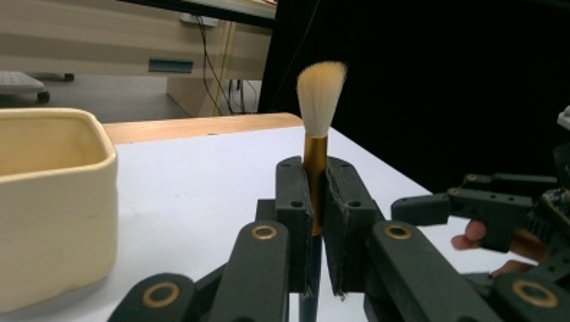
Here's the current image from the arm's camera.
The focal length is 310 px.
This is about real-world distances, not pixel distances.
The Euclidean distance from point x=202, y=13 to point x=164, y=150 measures thirty-three inches.
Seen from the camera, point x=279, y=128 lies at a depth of twenty-three inches.
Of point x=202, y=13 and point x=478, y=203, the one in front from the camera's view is point x=478, y=203.
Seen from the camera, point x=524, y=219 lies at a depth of eight inches.
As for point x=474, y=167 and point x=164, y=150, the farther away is point x=474, y=167.
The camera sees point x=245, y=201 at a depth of fourteen inches.
